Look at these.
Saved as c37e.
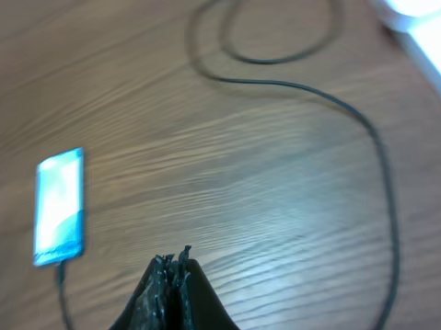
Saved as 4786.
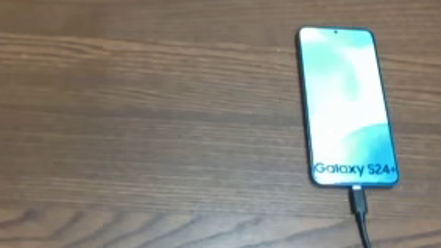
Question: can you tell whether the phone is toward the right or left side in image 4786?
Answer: Right.

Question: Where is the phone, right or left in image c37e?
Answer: Left.

